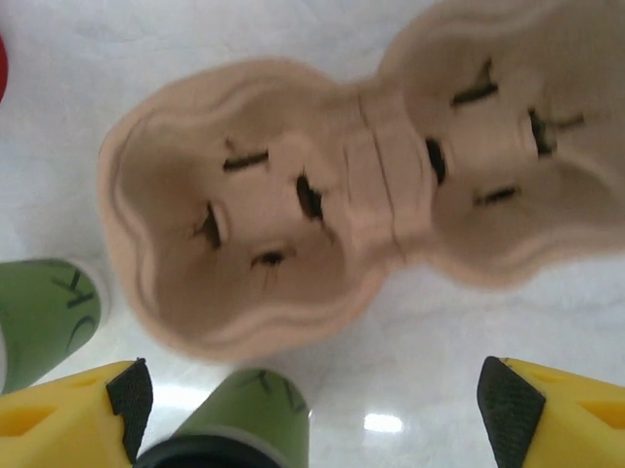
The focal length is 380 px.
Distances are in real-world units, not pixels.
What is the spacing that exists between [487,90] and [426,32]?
0.045 metres

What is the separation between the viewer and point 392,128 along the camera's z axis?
0.137m

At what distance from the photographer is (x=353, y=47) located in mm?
235

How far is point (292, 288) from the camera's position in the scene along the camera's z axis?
0.156 meters

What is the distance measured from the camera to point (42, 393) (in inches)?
2.87

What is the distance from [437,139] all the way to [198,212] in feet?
0.368

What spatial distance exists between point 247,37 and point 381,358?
0.737ft

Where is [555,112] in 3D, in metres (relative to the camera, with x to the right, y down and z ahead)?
(0.097, -0.048, 0.150)

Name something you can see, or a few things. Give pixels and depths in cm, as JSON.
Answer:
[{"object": "lidded cup", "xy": [244, 424], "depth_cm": 17.5}, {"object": "carrier", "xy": [293, 195], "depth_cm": 17.8}]

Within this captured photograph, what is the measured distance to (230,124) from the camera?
0.484ft

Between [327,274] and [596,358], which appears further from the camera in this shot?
[596,358]

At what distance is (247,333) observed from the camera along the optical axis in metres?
0.147

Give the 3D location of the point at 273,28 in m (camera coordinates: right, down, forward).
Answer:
(-0.021, -0.129, 0.238)

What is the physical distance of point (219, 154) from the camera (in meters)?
0.172

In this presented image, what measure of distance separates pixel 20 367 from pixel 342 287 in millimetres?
166

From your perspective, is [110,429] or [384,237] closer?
[110,429]

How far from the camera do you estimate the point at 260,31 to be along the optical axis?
0.240 metres

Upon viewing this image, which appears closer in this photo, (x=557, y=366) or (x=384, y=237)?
(x=384, y=237)
